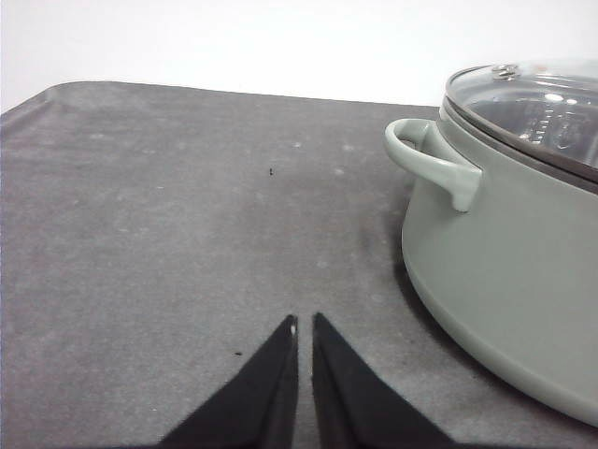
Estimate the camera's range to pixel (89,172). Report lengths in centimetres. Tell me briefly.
Depth: 43.5 cm.
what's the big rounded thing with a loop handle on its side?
a pale grey-green lidded pot
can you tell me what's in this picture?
a pale grey-green pot with a clear lid sits at the right of a mostly empty dark grey surface, with two dark gripper tips at the bottom edge.
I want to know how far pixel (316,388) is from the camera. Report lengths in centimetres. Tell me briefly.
Approximately 11.3 cm.
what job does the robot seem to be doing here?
can't tell for sure, maybe something with the pot
